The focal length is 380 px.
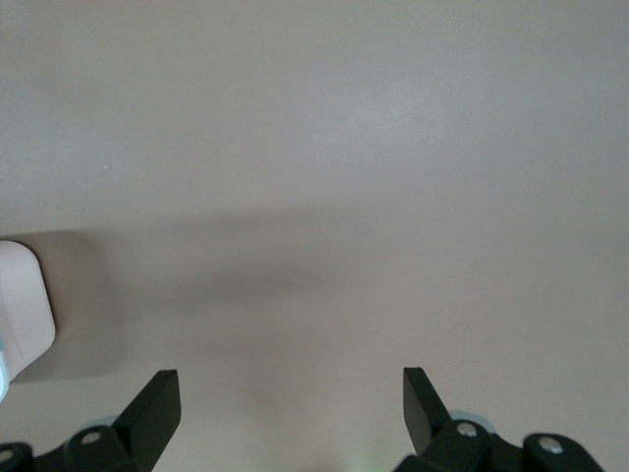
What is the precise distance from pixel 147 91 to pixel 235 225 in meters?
0.233

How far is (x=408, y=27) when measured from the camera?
521 millimetres

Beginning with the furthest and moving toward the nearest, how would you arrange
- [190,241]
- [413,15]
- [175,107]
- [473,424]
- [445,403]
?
[445,403] → [190,241] → [175,107] → [413,15] → [473,424]

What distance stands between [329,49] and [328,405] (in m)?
0.562

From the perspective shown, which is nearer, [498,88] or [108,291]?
[498,88]

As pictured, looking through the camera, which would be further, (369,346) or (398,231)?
(369,346)

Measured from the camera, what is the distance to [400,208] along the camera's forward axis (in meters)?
0.573

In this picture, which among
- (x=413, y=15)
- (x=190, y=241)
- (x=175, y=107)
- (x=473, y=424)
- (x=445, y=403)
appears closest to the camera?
(x=473, y=424)

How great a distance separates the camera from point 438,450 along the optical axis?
0.316ft

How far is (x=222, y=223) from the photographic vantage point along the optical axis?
0.589 metres

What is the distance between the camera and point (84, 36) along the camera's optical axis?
21.30 inches

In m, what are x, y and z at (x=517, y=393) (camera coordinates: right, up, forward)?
(0.333, -0.260, 0.627)

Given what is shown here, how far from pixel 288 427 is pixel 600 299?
1.799 feet

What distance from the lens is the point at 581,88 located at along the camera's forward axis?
0.528 metres

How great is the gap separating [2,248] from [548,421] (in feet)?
2.973

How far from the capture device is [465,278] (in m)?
0.591

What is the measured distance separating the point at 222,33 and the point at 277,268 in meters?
0.351

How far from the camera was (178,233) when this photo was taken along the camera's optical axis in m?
0.595

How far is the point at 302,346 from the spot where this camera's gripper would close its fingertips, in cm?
47.7

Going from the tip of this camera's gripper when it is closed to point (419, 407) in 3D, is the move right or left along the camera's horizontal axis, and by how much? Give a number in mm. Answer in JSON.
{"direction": "right", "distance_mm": 45}

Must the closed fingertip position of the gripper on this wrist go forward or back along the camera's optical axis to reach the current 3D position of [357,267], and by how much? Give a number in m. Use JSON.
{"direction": "forward", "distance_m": 0.430}

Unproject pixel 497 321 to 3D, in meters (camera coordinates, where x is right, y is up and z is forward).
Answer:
(0.288, -0.133, 0.602)

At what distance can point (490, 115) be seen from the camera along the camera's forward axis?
540 millimetres

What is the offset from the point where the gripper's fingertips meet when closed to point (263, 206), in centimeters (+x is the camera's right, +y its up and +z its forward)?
(-7.0, 10.6, 41.7)

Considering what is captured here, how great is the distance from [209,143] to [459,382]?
1.811ft

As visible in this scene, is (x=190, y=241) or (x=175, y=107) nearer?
(x=175, y=107)

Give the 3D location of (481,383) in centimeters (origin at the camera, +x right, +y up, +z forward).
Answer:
(27.2, -24.3, 62.6)
